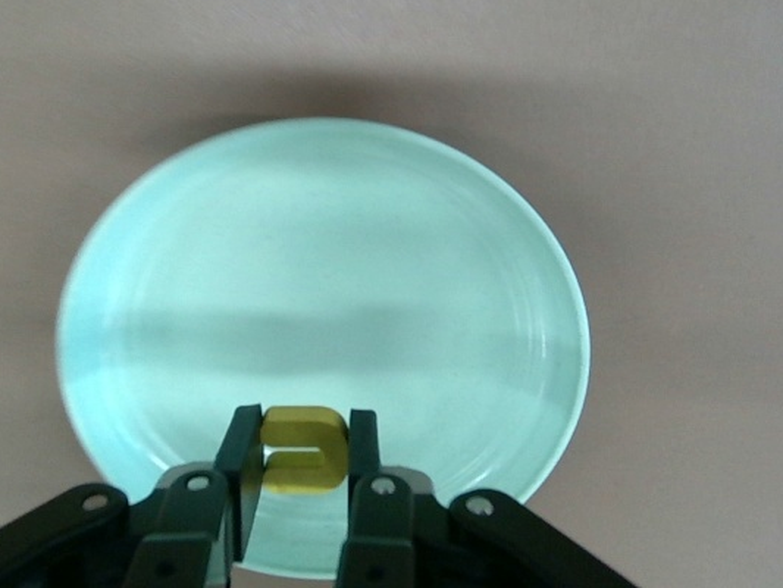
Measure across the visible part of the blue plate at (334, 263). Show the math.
Real span ≈ 18.6 cm
Edges: (60, 309), (583, 309)
Apparent span = 583 − 60 = 523 px
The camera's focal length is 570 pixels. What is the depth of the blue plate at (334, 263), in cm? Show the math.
Distance from the camera = focal length × real span ÷ apparent span = 570 × 18.6 ÷ 523 = 20.3 cm
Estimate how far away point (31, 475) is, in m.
0.25
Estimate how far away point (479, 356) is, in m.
0.22
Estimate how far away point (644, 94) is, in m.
0.20
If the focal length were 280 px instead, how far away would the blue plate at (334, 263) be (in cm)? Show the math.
Distance from the camera = focal length × real span ÷ apparent span = 280 × 18.6 ÷ 523 = 10.0 cm
